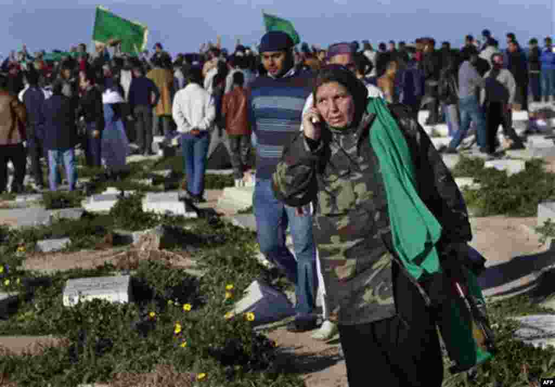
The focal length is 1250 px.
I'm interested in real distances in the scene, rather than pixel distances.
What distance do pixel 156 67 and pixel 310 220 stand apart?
1673 cm

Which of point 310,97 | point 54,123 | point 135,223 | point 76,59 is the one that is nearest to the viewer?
point 310,97

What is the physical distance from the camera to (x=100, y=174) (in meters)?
19.8

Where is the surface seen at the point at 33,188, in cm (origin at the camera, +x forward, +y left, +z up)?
(1934, 378, 8)

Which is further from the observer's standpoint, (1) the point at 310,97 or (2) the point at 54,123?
(2) the point at 54,123

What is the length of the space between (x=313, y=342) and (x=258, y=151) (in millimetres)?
1324

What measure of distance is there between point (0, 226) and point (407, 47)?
1516 centimetres

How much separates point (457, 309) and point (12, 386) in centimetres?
300

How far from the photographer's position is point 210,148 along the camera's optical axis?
1989 centimetres

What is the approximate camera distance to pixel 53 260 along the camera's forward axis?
12133 millimetres

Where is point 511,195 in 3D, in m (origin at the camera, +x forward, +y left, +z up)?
(14.07, -2.63, -0.03)

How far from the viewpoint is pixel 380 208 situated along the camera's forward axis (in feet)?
16.6

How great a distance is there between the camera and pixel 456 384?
20.2 feet

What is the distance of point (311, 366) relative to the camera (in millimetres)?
7562

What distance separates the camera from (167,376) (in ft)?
22.2

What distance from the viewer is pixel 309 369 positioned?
7492 millimetres

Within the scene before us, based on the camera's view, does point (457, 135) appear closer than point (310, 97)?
No

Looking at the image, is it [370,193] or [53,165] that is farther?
[53,165]

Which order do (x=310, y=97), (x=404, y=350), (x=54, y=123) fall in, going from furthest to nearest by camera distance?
(x=54, y=123) > (x=310, y=97) > (x=404, y=350)

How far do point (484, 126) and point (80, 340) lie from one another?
41.8 ft

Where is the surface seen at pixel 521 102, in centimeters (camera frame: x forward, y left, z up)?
(2517, -490, 184)

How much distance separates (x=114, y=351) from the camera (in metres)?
7.54

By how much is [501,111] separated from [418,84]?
2.67 m
